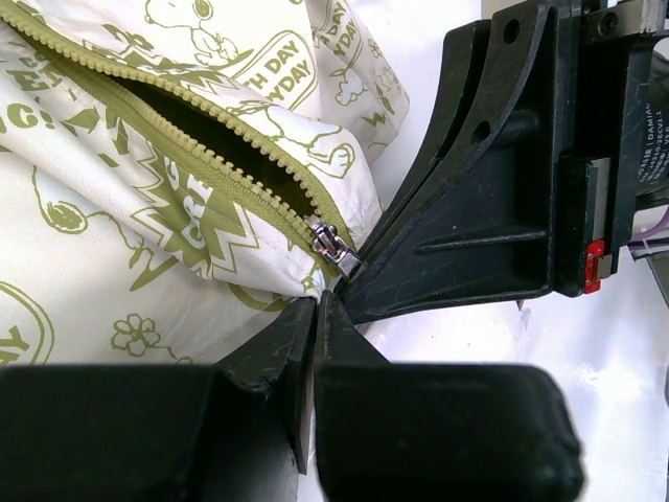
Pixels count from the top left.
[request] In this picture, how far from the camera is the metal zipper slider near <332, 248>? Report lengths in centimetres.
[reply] 14.5 cm.
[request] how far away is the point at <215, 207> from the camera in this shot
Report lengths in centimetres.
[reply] Around 13.9 cm.
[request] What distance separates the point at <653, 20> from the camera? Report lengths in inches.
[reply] Roughly 4.8 in from the viewpoint.
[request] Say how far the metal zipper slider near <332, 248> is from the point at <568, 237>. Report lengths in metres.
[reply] That's roughly 0.086 m.
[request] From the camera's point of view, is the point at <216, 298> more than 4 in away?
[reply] Yes
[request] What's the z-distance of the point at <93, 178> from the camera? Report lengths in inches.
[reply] About 5.6 in from the camera.
